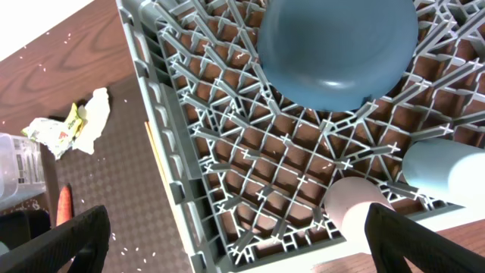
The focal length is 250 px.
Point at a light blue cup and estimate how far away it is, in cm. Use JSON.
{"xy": [443, 163], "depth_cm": 24.9}
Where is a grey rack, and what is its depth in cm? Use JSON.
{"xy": [191, 36], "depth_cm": 43.9}
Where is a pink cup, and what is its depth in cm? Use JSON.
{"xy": [351, 196], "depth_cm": 28.0}
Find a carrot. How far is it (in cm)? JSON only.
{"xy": [64, 205], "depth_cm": 46.5}
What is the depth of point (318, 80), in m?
0.288
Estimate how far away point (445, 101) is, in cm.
32.8
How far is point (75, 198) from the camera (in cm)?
47.9
